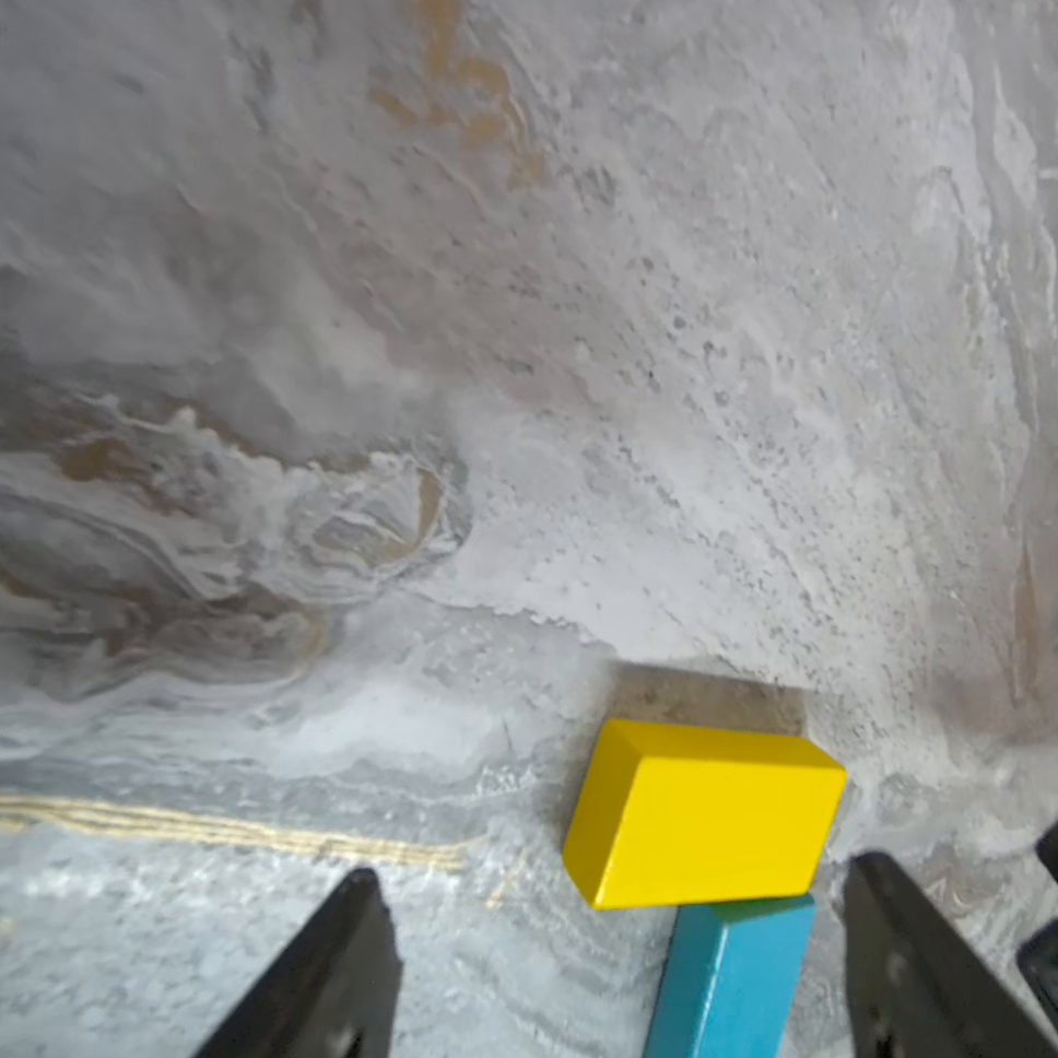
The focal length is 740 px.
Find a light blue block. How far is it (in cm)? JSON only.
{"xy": [737, 951], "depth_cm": 16.2}
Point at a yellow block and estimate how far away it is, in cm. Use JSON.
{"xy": [707, 809], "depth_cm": 14.7}
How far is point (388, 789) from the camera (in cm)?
12.8
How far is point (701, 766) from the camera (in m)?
0.144
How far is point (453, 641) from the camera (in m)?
0.128
